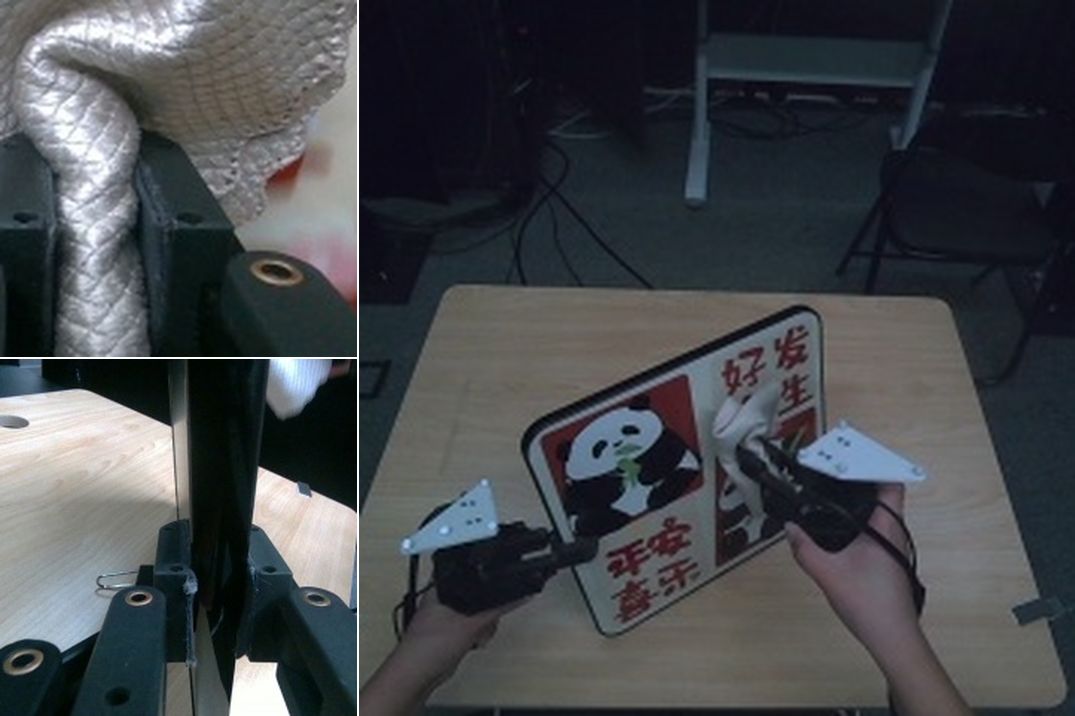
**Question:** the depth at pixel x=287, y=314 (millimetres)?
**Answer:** 69 millimeters.

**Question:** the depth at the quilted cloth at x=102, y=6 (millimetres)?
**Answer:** 85 millimeters.

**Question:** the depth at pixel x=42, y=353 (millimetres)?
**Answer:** 78 millimeters.

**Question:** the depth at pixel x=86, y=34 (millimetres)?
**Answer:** 85 millimeters.

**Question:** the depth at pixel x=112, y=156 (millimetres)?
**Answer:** 90 millimeters.

